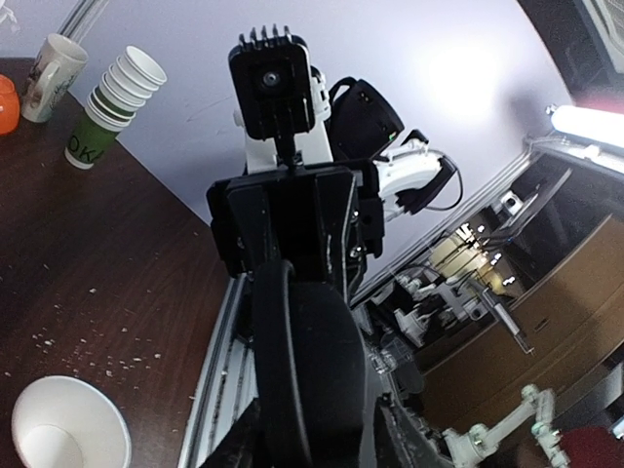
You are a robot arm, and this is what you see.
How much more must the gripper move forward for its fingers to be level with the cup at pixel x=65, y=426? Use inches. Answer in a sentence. Looking down the gripper's axis, the fingertips are behind the cup at pixel x=65, y=426 by 1.7 in.
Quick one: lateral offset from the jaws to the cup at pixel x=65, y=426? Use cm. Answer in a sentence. Taken left-right from the claw, the cup at pixel x=65, y=426 is located 22.7 cm left.
